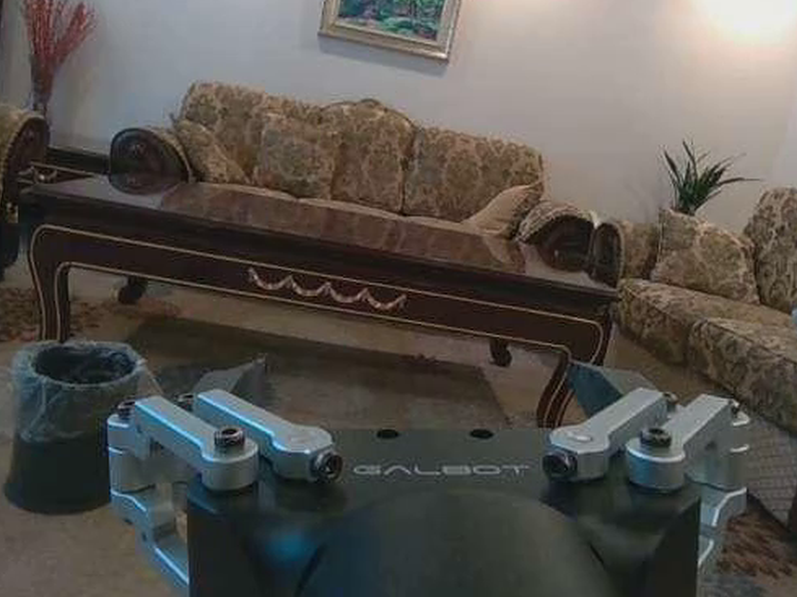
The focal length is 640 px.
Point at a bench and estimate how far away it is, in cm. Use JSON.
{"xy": [314, 252], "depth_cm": 181.7}
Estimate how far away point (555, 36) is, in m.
3.848
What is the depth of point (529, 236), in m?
3.049
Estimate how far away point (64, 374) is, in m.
1.350
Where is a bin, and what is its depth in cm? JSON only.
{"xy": [70, 417], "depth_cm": 118.3}
